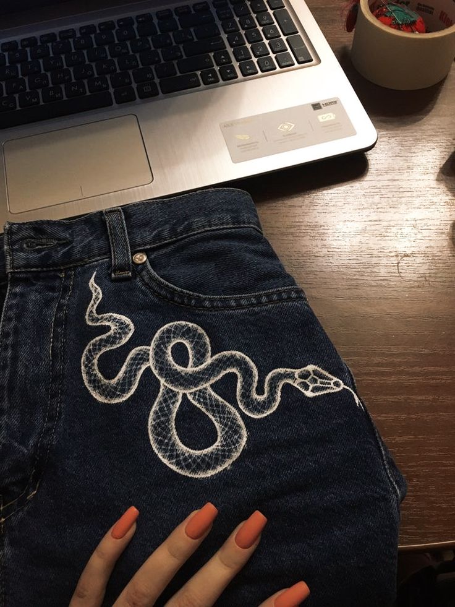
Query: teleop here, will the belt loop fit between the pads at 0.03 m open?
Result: Yes
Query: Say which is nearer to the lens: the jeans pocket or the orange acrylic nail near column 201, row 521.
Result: orange acrylic nail
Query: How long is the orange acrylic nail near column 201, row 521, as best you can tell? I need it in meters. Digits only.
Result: 0.024
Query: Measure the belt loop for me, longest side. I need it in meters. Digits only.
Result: 0.052
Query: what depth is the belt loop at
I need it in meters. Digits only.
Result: 0.494
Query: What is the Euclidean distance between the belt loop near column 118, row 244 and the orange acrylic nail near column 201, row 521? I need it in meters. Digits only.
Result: 0.199
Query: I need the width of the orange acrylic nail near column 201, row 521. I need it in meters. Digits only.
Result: 0.011
